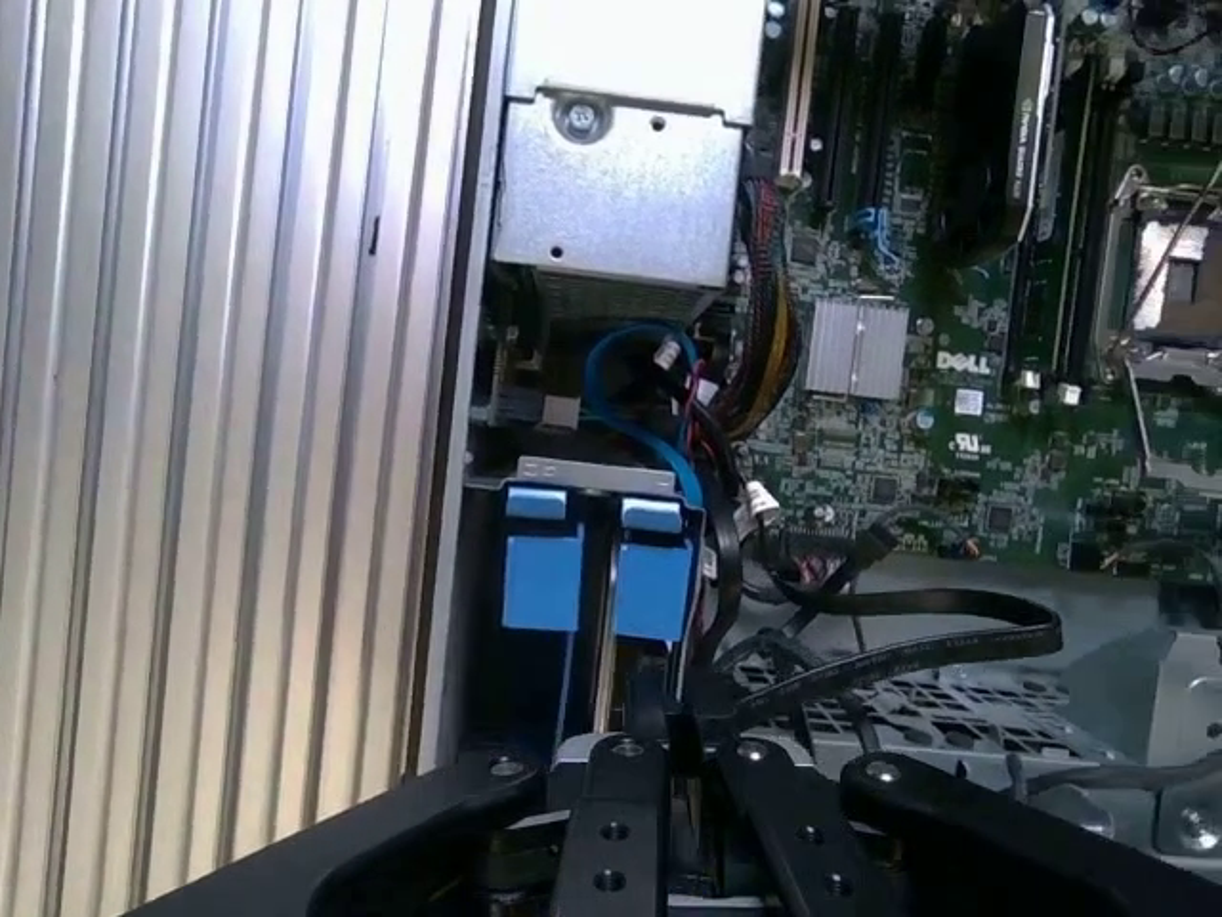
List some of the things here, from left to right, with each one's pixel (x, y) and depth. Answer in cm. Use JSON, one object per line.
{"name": "blue cable", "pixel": [598, 405], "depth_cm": 27.2}
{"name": "black flat cable", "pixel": [728, 551], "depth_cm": 24.4}
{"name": "multicolored wire bundle", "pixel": [772, 341], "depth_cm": 27.0}
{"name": "silver heatsink", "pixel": [858, 344], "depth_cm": 34.0}
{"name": "blue cable", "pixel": [865, 220], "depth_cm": 33.1}
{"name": "black flat cable", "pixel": [1032, 631], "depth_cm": 18.9}
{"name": "green motherboard", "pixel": [1037, 478], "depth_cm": 35.6}
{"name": "black flat cable", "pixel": [1106, 776], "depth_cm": 24.4}
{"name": "CPU socket", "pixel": [1175, 323], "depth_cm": 35.1}

